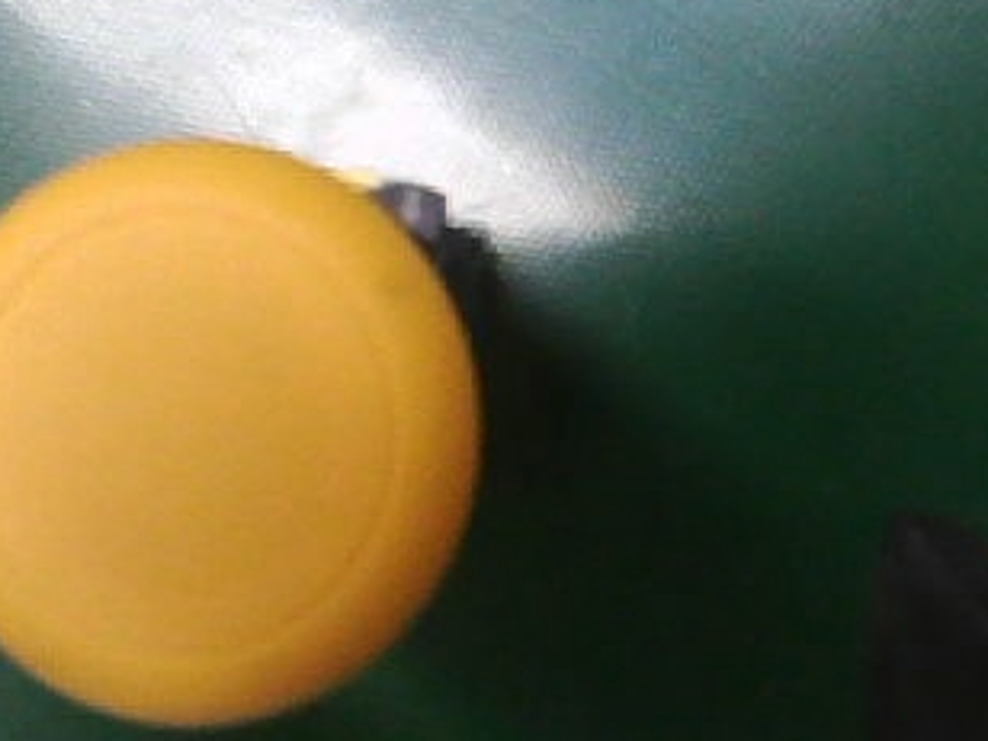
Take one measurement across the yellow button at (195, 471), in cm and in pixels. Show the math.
True size ~ 4.0 cm
Endpoints: (195, 139), (195, 726)
Size in pixels = 726 - 139 = 587 px
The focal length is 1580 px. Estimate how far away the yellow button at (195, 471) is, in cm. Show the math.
Depth = focal length * true size / size in pixels = 1580 * 4.0 / 587 = 10.8 cm
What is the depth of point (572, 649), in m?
0.171
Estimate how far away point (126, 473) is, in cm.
10.5
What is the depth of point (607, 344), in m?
0.173
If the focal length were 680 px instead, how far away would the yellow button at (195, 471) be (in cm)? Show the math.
Depth = focal length * true size / size in pixels = 680 * 4.0 / 587 = 4.6 cm
